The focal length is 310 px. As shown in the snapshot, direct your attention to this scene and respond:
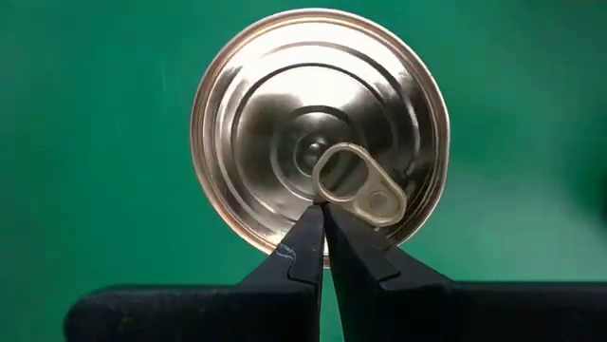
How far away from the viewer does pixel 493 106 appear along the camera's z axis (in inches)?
5.03

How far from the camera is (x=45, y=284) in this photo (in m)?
0.235

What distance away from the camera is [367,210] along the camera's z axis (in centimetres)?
12.2

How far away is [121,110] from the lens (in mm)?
169

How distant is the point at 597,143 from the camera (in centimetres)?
12.3

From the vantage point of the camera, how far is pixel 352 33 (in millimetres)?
121

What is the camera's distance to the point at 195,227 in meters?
0.183

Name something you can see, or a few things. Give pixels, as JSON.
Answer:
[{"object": "silver can", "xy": [285, 124]}]

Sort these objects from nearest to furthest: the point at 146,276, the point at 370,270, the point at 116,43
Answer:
the point at 370,270
the point at 116,43
the point at 146,276

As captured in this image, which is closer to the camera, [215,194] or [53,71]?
[215,194]

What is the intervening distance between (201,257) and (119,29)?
13.4cm

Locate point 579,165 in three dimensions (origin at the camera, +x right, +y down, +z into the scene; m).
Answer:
(0.116, -0.003, 0.127)

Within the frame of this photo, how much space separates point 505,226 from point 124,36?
0.209 metres

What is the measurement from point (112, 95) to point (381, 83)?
0.472ft

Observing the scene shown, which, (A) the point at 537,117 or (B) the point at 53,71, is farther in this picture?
(B) the point at 53,71

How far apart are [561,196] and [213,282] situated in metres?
0.189

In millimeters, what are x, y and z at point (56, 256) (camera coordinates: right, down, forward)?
(-180, 62, 222)

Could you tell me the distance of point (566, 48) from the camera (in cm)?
11.6
